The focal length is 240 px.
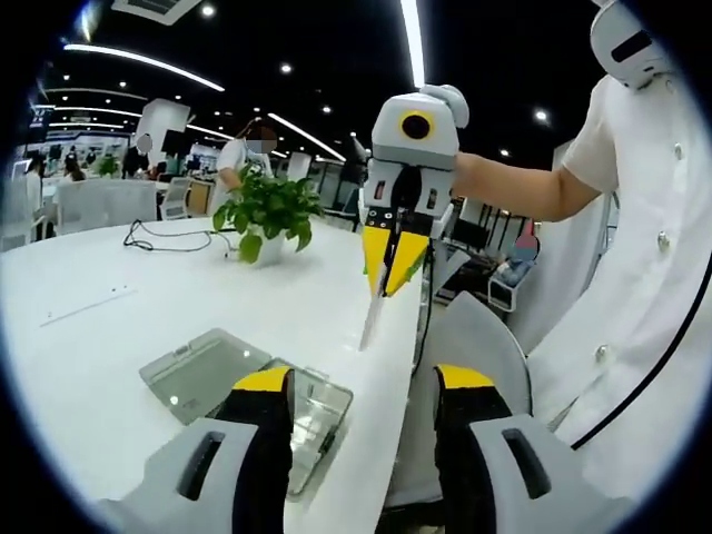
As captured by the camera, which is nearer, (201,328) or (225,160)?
(201,328)

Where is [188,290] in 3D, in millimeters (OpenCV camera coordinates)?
(-387, 56, 421)

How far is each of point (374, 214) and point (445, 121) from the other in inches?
3.92

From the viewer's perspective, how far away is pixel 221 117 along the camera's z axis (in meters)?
3.995

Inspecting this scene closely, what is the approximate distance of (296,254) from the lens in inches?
36.27

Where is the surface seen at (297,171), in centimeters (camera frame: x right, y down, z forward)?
(-158.1, -234.8, 537.7)

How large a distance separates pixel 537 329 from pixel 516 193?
2.178 m

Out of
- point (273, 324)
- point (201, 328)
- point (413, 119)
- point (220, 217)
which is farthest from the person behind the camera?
point (220, 217)

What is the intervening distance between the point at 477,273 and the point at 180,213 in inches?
142.44

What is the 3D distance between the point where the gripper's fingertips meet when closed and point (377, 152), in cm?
18.2

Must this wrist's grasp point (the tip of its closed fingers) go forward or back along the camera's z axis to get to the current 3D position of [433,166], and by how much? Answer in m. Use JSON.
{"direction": "forward", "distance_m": 0.077}

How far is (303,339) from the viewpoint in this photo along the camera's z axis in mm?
414

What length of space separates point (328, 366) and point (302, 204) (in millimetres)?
484

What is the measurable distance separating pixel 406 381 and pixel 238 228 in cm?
59.1

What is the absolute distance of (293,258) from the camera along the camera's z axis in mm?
855

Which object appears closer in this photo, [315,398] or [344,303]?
[315,398]

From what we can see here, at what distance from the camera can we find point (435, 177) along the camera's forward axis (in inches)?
7.54

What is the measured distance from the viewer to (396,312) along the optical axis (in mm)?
652

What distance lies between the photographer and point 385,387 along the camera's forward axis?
34.7cm

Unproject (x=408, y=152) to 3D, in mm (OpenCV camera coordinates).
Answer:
(42, -100, 187)

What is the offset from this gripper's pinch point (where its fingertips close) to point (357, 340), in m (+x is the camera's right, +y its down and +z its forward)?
(-0.010, 0.095, 0.349)

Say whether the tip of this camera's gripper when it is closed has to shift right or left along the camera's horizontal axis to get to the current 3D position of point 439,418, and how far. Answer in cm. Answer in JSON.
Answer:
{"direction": "right", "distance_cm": 2.6}

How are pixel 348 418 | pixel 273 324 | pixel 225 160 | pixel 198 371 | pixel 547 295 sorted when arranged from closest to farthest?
pixel 198 371, pixel 348 418, pixel 273 324, pixel 225 160, pixel 547 295

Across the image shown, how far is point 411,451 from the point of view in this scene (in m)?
0.225

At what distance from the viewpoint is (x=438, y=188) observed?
186mm

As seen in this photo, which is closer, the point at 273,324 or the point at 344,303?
the point at 273,324

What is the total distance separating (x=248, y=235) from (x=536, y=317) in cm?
243.7
